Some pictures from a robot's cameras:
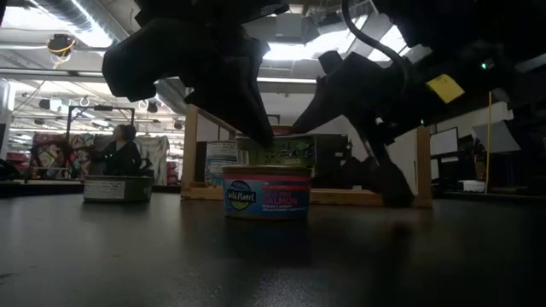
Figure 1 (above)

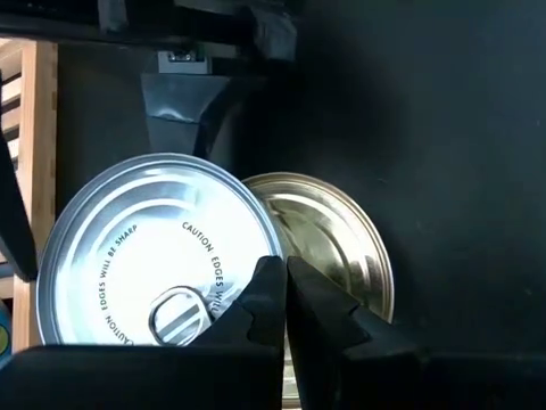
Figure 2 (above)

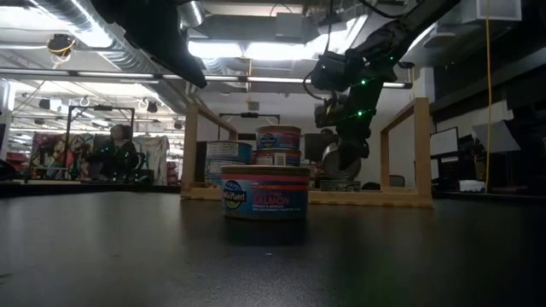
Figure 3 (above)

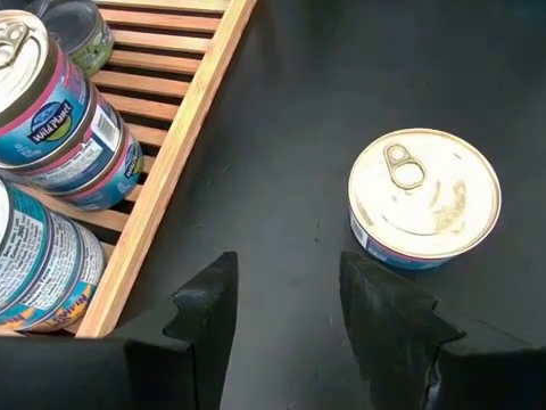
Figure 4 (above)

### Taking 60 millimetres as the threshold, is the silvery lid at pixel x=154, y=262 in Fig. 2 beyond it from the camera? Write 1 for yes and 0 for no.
1

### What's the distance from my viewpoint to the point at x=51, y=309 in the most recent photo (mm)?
around 226 millimetres

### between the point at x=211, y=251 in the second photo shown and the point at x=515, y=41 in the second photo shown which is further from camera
the point at x=515, y=41 in the second photo shown

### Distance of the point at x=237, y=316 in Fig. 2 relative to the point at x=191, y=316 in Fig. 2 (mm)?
around 46 millimetres

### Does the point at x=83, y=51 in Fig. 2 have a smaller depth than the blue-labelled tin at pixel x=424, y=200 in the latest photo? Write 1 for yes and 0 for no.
0

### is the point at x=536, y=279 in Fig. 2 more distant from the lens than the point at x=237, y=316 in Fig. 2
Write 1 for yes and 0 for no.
1

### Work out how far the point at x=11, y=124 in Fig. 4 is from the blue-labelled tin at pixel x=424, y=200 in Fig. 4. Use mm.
around 232 millimetres

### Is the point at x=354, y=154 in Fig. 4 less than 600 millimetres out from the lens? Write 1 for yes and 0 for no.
1

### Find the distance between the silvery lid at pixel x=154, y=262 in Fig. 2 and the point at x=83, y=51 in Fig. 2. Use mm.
around 222 millimetres

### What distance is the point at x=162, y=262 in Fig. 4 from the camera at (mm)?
around 274 millimetres

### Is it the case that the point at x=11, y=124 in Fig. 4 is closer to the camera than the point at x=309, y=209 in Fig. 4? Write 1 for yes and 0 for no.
1

